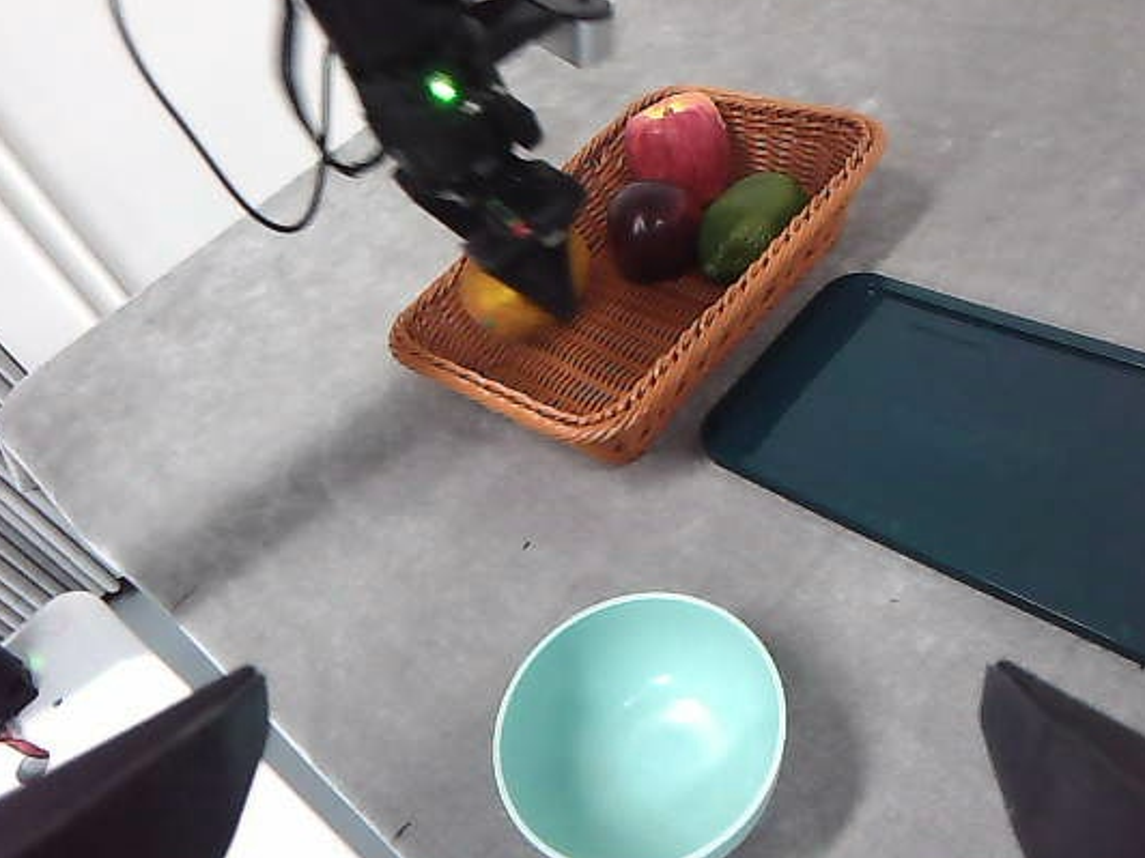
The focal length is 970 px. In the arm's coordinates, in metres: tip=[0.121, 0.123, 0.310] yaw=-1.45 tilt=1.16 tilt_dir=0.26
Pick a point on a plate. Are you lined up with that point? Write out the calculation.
Plate: at (1016, 456)
Spot straight below the gripper: below the image
Error right in the image ≈ 0.118 m
Error up in the image ≈ 0.273 m
Image right, in the arm's axes = (cos(yaw), sin(yaw)) = (cos(-1.45), sin(-1.45)) = (0.121, -0.993)
Image up, in the arm's axes = (-sin(yaw), cos(yaw)) = (0.993, 0.121)
Move = error right × image right + error up × image up = 0.118 × (0.121, -0.993) + 0.273 × (0.993, 0.121) = (0.285, -0.084) m
Target = tip + move = (0.121, 0.123) + (0.285, -0.084) = (0.406, 0.039) m
Distance to move = √(0.285² + (-0.084)²) = 0.297 m
Lined up (within 0.02 m)? 0.297 ≥ 0.02, so no
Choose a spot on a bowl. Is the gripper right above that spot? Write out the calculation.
Bowl: at (644, 732)
Spot straight below the gripper: below the image
Error right in the image ≈ -0.074 m
Error up in the image ≈ 0.151 m
Image right, in the arm's axes = (cos(yaw), sin(yaw)) = (cos(-1.45), sin(-1.45)) = (0.121, -0.993)
Image up, in the arm's axes = (-sin(yaw), cos(yaw)) = (0.993, 0.121)
Move = error right × image right + error up × image up = -0.074 × (0.121, -0.993) + 0.151 × (0.993, 0.121) = (0.141, 0.092) m
Target = tip + move = (0.121, 0.123) + (0.141, 0.092) = (0.262, 0.215) m
Distance to move = √(0.141² + 0.092²) = 0.168 m
Lined up (within 0.02 m)? 0.168 ≥ 0.02, so no
